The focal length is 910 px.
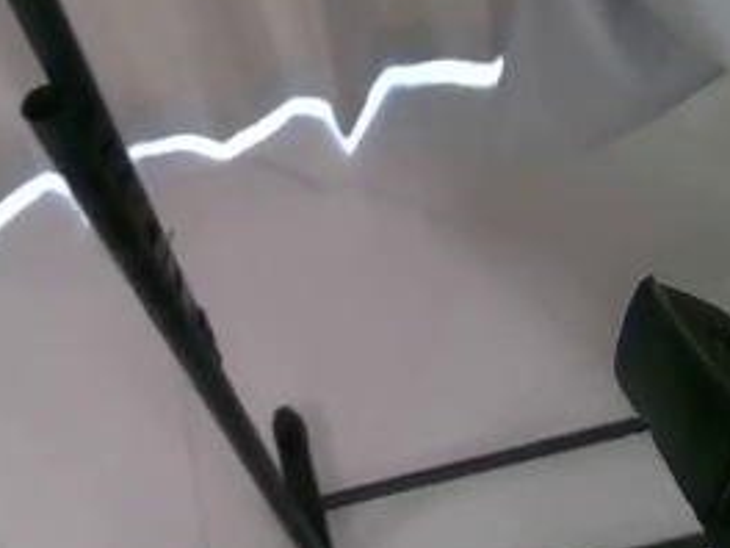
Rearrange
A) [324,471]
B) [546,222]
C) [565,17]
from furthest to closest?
[546,222] > [324,471] > [565,17]

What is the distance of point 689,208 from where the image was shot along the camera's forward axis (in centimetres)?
124.1

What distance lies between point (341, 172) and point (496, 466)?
50.2cm

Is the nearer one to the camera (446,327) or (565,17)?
(565,17)

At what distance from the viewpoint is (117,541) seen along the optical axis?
106.0 cm

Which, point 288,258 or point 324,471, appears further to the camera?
point 288,258

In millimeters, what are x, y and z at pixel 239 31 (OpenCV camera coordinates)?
(-182, -341, 1275)

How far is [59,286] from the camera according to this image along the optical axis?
1299mm

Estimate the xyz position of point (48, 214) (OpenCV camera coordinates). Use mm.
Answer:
(-506, -97, 1376)

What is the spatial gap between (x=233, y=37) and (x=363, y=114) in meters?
0.239

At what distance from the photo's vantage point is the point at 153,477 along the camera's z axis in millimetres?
1105

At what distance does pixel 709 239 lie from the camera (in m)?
1.212

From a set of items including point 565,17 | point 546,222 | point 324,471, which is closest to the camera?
point 565,17

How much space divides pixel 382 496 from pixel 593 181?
1.718 feet

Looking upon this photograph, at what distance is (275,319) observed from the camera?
1.219 meters

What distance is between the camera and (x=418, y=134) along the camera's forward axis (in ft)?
4.505

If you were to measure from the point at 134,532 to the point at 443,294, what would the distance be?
19.84 inches

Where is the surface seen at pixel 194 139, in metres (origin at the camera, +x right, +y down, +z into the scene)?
(-0.270, -0.210, 1.399)

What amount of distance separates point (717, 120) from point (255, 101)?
2.096 ft

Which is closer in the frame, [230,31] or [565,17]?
[565,17]

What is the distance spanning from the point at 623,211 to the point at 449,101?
0.314 metres

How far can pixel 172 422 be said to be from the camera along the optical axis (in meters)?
1.148

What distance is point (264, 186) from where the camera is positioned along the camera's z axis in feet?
4.441
